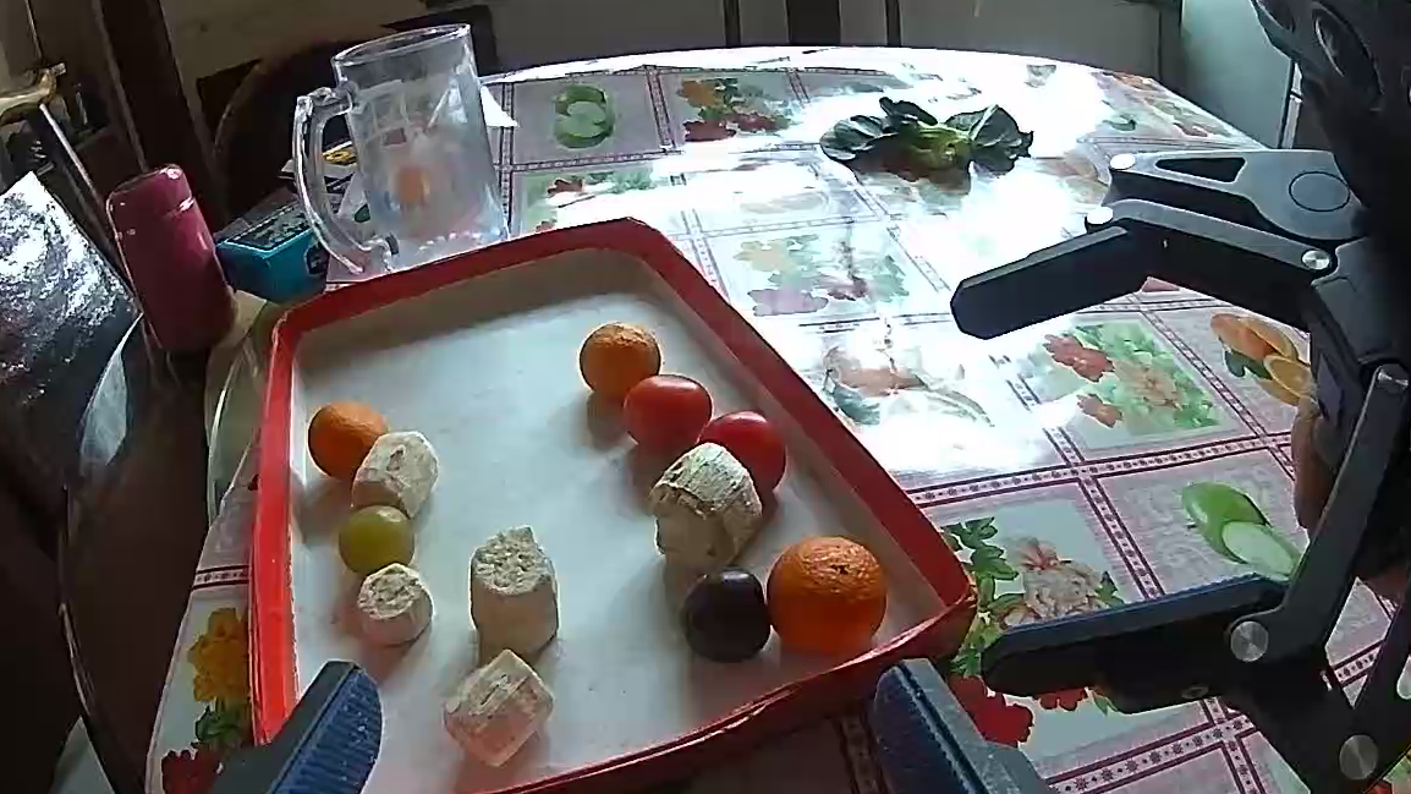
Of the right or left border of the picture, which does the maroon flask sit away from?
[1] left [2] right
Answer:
2
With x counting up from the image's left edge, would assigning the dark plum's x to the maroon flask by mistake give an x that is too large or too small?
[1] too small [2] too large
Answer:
2
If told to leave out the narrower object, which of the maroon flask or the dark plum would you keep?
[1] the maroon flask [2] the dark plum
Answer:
1
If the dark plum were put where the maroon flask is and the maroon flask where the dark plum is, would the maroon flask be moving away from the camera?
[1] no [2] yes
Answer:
1
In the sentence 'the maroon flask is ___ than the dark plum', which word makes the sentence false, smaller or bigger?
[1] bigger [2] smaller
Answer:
2
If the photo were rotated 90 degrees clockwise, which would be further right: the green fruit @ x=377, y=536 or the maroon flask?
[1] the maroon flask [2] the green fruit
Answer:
1
